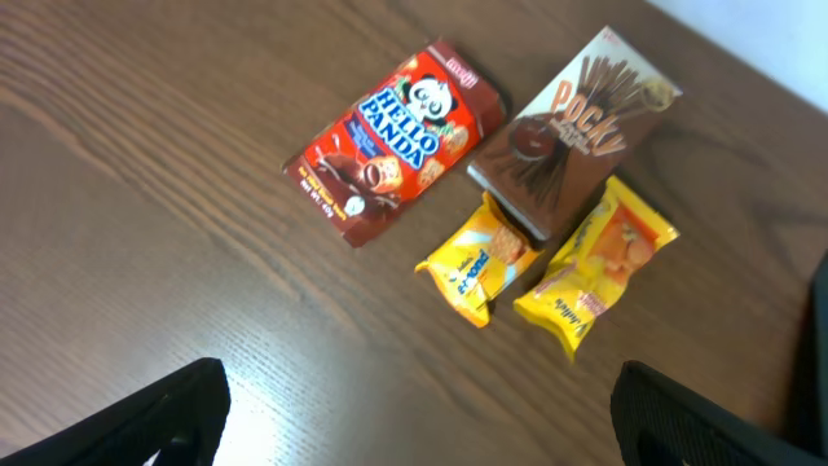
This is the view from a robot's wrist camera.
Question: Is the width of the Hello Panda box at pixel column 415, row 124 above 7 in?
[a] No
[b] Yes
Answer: a

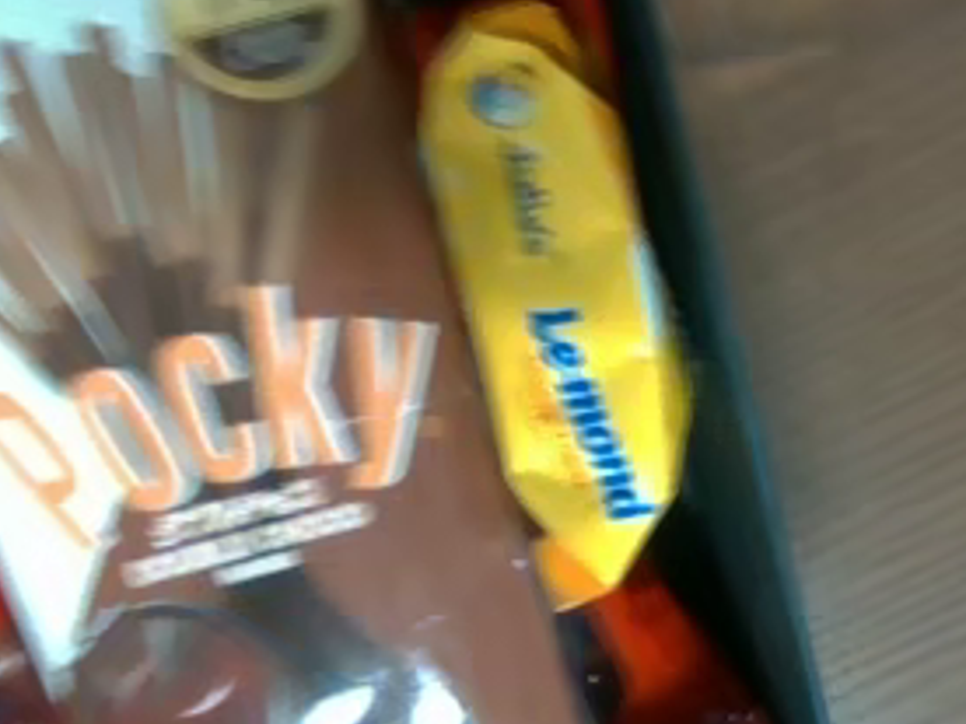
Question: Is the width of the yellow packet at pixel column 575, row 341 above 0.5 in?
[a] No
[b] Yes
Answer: b

